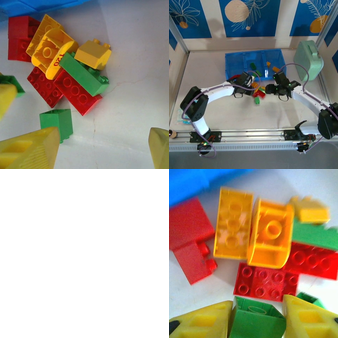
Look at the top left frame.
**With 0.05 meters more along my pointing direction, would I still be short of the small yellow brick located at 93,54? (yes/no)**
yes

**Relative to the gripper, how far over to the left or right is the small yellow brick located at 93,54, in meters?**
Roughly 0.013 meters to the left.

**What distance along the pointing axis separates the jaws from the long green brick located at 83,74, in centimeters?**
Estimated 8.7 centimeters.

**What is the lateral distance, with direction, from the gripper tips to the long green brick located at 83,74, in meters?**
Close to 0.025 meters to the left.

